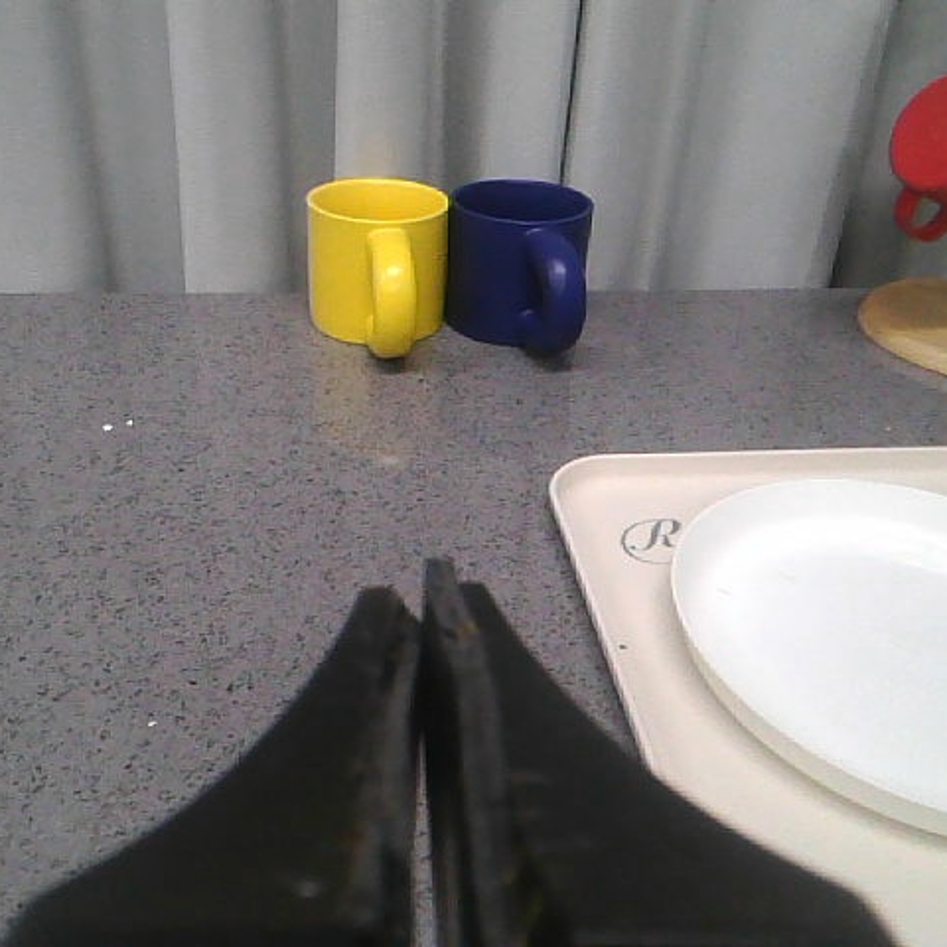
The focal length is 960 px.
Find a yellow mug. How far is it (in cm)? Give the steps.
Pixel: (373, 227)
Edges: (308, 268), (444, 268)
Span in pixels = 444 - 308 = 136 px
Physical span ≈ 8.4 cm
Depth = focal length * physical span / span in pixels = 960 * 8.4 / 136 = 59.3 cm
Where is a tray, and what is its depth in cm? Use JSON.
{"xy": [944, 892], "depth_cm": 28.6}
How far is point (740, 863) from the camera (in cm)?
6.4
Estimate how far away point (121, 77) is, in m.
0.63
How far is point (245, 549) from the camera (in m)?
0.42
